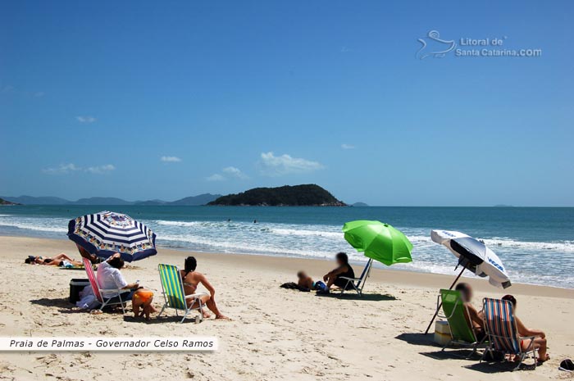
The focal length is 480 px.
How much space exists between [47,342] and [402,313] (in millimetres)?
5913

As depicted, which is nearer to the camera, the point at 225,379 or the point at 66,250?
the point at 225,379

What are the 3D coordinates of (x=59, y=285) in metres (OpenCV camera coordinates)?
(-4.44, 1.86, 9.37)

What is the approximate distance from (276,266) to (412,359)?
393 inches

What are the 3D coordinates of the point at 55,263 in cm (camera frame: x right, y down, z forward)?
(-622, 196, 1288)

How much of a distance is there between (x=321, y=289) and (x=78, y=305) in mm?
4958

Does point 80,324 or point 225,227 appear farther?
point 225,227

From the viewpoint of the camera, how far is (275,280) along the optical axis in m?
12.1

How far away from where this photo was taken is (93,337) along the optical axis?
570cm

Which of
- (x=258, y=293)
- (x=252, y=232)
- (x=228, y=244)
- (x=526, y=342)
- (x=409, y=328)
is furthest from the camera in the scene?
(x=252, y=232)

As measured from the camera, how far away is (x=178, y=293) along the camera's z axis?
6812 millimetres

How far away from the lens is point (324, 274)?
14.2 m

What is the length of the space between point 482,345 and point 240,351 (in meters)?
3.13

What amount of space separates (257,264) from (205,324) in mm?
9384

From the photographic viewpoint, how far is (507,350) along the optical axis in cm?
576

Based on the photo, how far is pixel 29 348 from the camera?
5066 millimetres

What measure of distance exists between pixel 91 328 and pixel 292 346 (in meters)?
2.62

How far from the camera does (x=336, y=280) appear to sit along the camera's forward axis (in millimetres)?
10398

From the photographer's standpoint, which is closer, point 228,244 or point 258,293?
point 258,293

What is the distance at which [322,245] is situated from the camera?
2402 cm

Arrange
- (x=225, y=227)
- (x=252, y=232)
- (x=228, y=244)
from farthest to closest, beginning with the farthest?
1. (x=225, y=227)
2. (x=252, y=232)
3. (x=228, y=244)

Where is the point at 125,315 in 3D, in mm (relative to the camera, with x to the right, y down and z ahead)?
(-2392, 1841, 7086)

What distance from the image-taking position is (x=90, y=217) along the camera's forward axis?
8008mm
